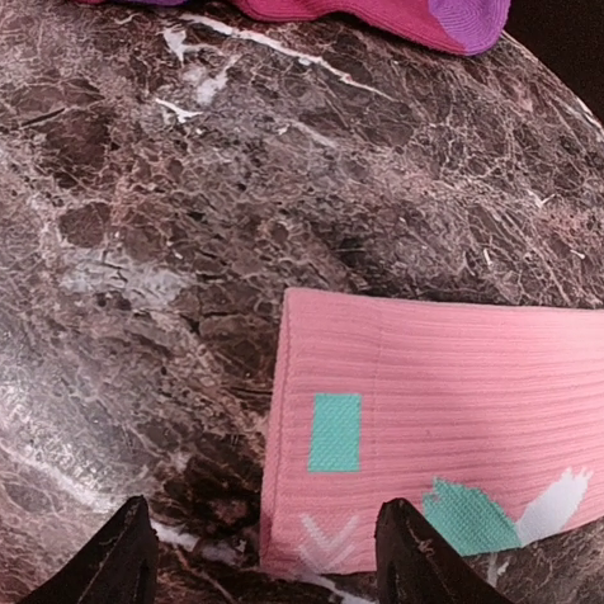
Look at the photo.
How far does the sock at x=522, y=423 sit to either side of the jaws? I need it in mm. 81 mm to the right
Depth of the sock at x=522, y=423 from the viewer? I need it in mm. 119 mm
